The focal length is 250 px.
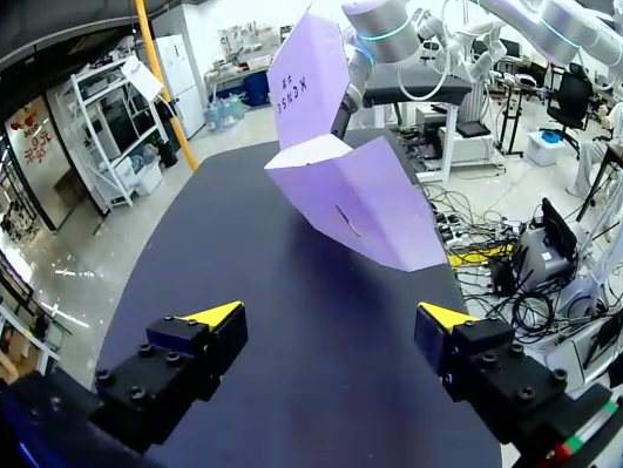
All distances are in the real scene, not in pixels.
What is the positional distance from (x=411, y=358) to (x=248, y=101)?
15.502ft

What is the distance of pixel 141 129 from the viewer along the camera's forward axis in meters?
2.656

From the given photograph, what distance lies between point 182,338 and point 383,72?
1.904 m

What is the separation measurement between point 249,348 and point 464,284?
40.52 inches

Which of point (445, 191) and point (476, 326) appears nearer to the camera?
point (476, 326)

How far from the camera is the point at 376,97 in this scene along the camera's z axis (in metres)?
1.174

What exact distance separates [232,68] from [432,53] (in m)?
3.412

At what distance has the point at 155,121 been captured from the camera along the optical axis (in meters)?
2.790

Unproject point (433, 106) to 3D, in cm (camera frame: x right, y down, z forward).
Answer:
(114.9, -121.4, 192.2)

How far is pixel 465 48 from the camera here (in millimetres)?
1255

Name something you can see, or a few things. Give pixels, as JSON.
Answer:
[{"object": "box", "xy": [352, 189]}]

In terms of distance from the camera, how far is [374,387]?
257 mm

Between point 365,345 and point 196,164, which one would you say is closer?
point 365,345

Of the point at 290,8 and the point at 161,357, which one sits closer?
the point at 161,357

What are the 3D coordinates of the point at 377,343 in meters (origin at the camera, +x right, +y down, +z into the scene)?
(0.084, 0.146, 0.298)

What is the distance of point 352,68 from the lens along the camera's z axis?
38.1cm

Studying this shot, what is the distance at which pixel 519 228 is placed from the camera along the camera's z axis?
112.8 cm

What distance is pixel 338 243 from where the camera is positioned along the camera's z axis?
0.433 metres
